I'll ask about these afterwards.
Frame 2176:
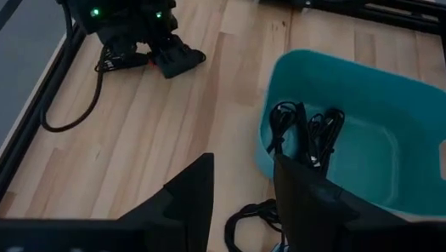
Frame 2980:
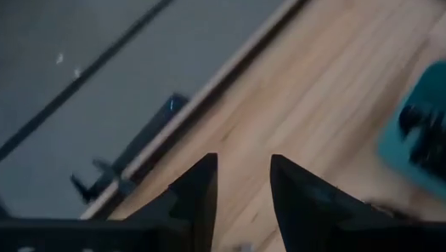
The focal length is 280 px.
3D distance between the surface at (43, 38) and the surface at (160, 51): 81.9 cm
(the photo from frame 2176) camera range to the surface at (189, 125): 47.2 cm
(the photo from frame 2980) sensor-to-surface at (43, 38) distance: 178.5 cm
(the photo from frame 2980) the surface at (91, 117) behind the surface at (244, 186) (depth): 105.0 cm
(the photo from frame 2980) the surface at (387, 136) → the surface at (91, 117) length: 149.2 cm
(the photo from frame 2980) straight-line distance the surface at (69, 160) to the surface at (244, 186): 130.4 cm
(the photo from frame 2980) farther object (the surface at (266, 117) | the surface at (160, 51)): the surface at (160, 51)
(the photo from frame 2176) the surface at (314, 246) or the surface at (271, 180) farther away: the surface at (271, 180)
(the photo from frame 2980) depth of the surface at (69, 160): 148.0 cm
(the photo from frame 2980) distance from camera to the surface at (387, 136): 50.2 cm
